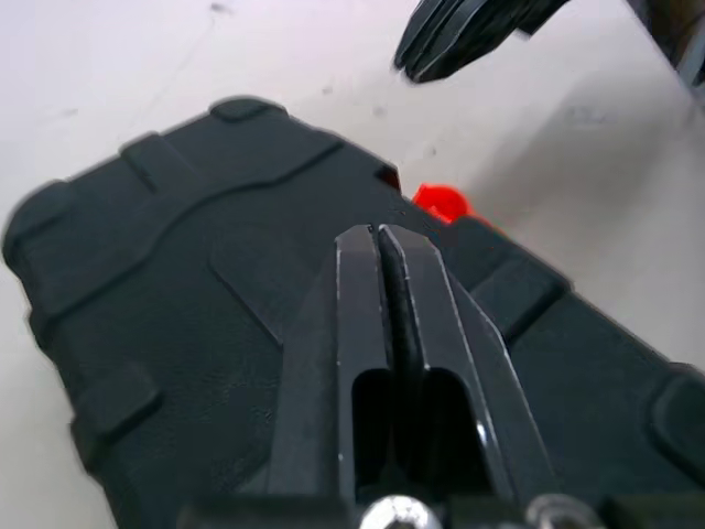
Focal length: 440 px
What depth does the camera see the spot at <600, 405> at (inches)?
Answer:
Approximately 3.7 inches
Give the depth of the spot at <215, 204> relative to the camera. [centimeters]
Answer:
Approximately 13.6 centimeters
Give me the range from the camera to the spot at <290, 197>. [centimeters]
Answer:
Approximately 13.8 centimeters
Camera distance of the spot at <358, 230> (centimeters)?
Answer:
Approximately 8.1 centimeters
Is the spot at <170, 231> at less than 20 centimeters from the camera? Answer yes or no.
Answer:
Yes
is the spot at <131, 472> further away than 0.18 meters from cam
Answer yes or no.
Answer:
No
